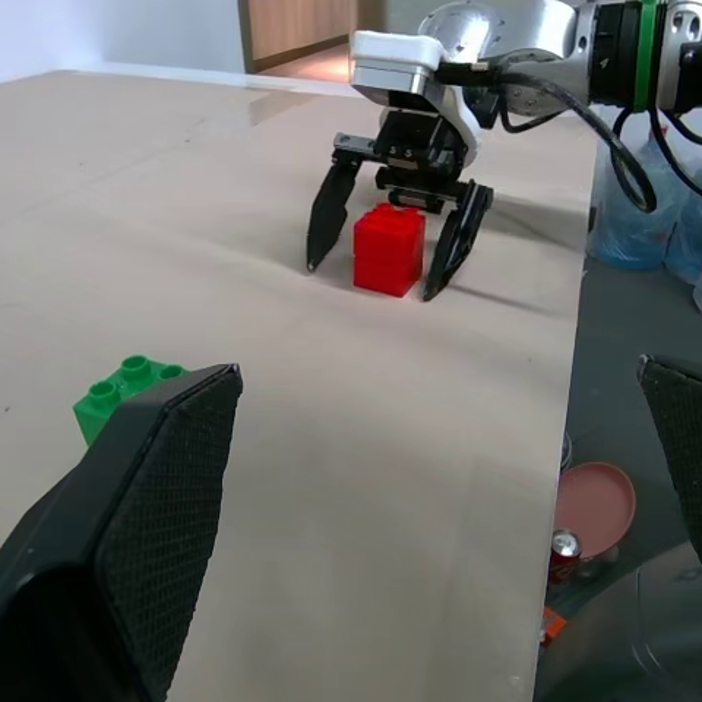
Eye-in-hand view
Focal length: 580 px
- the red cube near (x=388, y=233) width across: 4 cm
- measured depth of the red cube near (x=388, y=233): 30 cm
